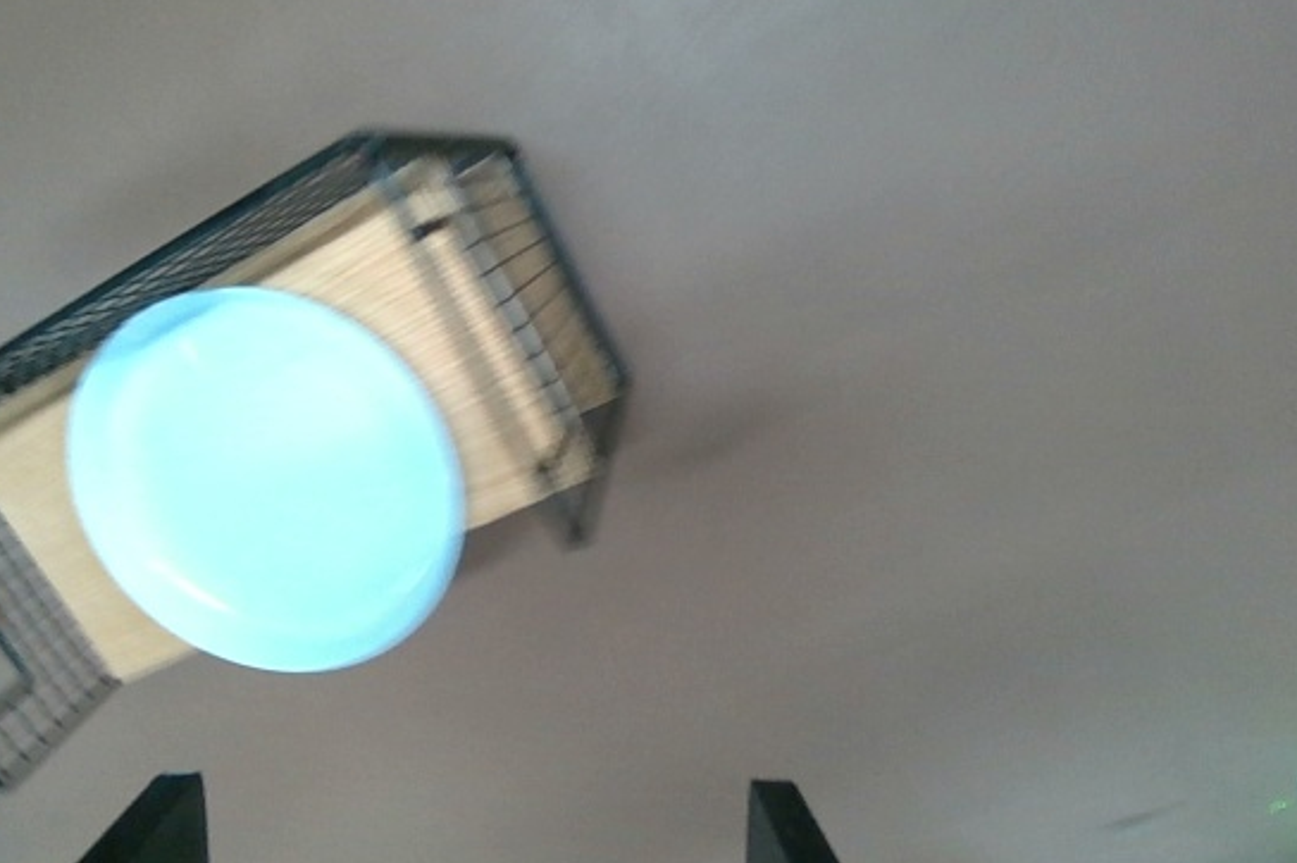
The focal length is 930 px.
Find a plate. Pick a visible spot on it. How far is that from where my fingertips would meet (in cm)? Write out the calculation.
Where the fingertips would meet: pixel (486, 804), depth ≈ 16.4 cm
Plate: pixel (268, 489), depth ≈ 43.2 cm
Ahead = object depth - fingertip depth = 43.2 - 16.4 = 26.8 cm
Right of the fingertips ≈ -12.0 cm
Down from the fingertips ≈ -5.0 cm
Total distance = sqrt(ahead^2 + right^2 + down^2) = sqrt(26.8^2 + (-12.0)^2 + (-5.0)^2) = 29.8 cm
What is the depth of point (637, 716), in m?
0.64
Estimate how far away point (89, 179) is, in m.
0.57
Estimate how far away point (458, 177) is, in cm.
46.8
